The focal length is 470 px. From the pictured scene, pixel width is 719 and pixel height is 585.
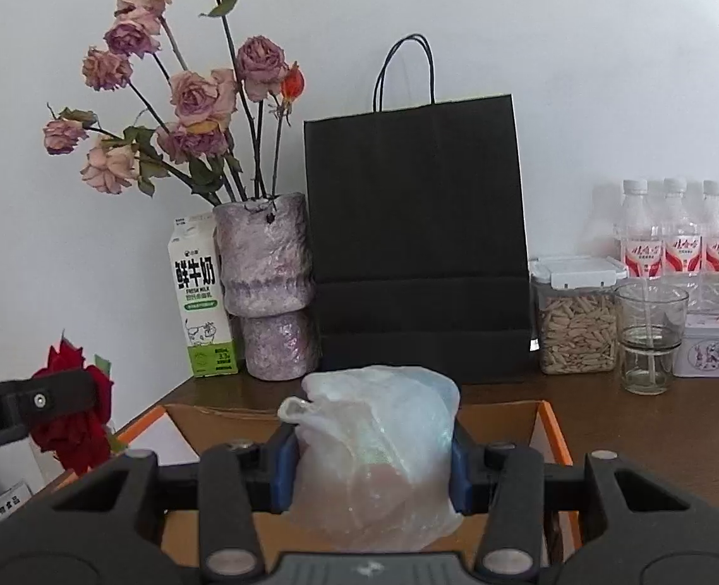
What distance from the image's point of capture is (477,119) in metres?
0.473

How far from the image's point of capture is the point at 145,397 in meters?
0.842

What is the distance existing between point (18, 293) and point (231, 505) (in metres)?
1.143

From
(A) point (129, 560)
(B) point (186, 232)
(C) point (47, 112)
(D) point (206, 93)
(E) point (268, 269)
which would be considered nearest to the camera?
(A) point (129, 560)

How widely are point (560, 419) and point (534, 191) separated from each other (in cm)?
30.2

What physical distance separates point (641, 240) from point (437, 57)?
35.4 centimetres

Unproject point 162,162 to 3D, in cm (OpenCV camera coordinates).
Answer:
(-25.4, -16.9, 55.4)

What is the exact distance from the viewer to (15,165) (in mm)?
816

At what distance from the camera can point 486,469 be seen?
9.5 cm

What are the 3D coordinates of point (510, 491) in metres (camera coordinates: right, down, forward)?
(0.026, 0.035, 0.074)

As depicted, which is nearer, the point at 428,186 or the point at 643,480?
the point at 643,480

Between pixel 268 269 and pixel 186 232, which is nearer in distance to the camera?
pixel 268 269

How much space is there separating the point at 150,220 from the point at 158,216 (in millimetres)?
20

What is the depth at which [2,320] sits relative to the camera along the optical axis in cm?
94.4

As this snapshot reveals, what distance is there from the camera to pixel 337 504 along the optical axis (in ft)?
0.342

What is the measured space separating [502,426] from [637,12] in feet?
1.882

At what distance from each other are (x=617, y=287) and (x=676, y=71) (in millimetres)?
327

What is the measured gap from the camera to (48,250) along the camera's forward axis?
2.734ft

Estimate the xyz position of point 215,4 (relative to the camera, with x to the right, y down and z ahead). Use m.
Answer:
(-0.231, -0.459, 0.622)

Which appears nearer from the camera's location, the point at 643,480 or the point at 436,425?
the point at 643,480

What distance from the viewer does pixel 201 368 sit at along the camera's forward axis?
65.9cm

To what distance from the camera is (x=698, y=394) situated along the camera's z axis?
0.404 meters

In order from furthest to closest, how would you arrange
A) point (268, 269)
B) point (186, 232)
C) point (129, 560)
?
point (186, 232) → point (268, 269) → point (129, 560)
